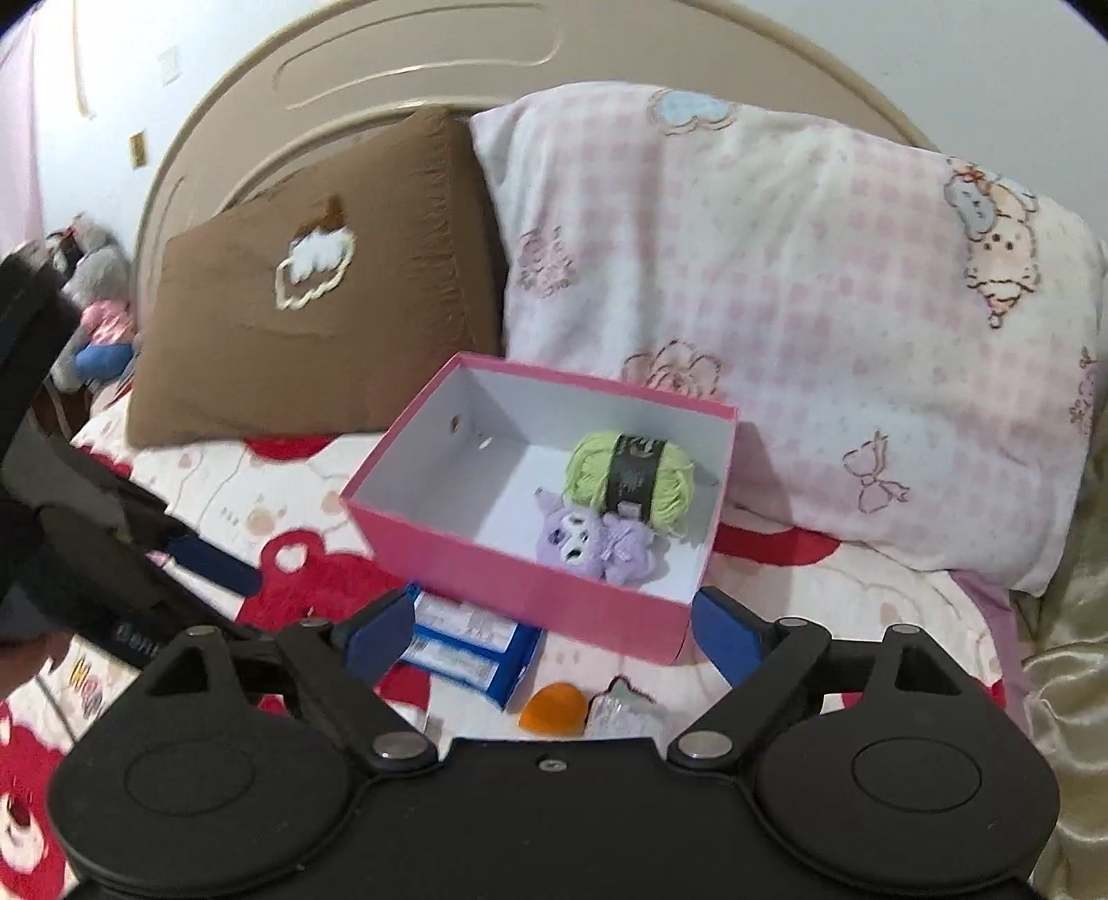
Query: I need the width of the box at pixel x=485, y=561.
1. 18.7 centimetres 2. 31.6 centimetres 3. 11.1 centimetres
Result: 2. 31.6 centimetres
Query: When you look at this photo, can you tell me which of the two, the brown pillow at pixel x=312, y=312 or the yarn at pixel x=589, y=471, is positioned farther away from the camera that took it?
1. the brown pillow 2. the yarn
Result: 1. the brown pillow
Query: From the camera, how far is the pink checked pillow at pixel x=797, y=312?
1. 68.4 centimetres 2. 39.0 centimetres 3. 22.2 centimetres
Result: 2. 39.0 centimetres
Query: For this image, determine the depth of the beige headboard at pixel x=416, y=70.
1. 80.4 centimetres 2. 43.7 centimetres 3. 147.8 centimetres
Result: 2. 43.7 centimetres
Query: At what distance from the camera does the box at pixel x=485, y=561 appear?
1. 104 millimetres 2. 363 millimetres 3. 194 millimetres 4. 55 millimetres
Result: 2. 363 millimetres
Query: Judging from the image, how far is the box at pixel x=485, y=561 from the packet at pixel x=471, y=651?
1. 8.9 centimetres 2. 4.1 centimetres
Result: 1. 8.9 centimetres
